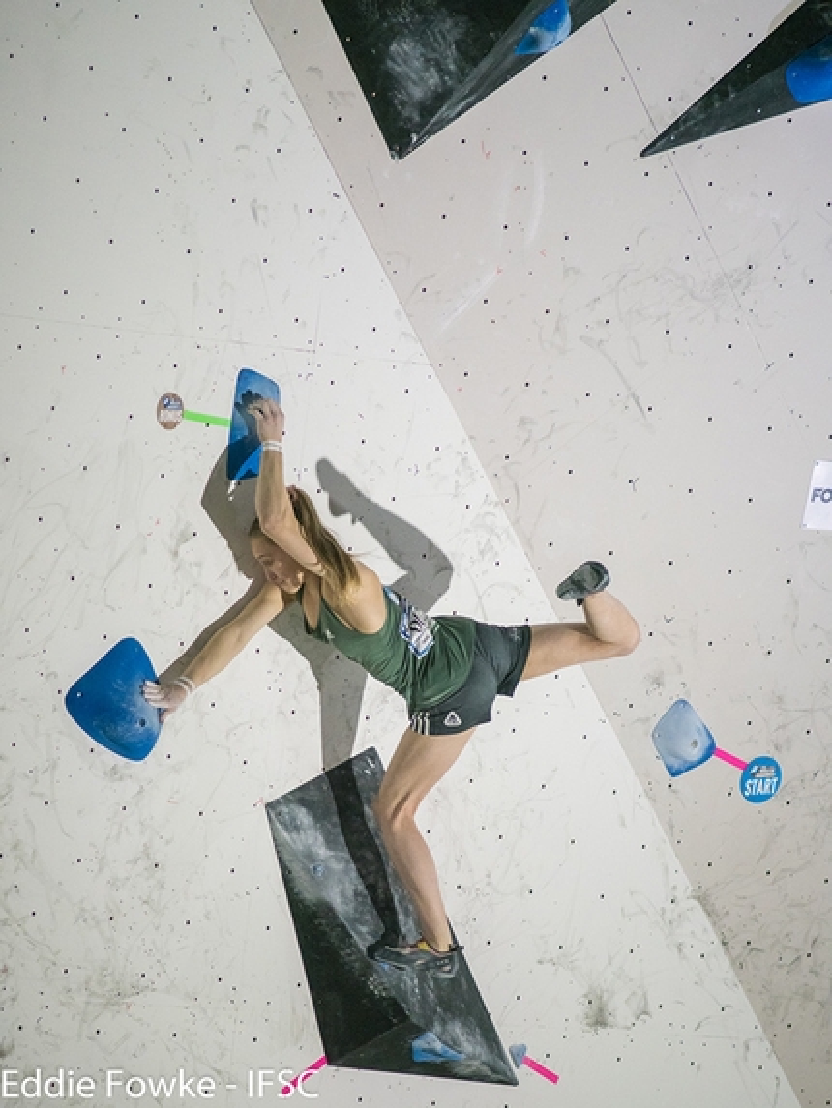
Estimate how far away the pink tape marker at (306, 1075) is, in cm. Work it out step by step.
Edge pixels: (281, 1094), (326, 1059)
Physical span across the view ≈ 13.1 cm
Span in the image = √((326 - 281)² + (1094 - 1059)²) = 57 px
Focal length ≈ 1190 px
Depth = focal length · physical span / span in the image = 1190 · 13.1 / 57 = 273.5 cm
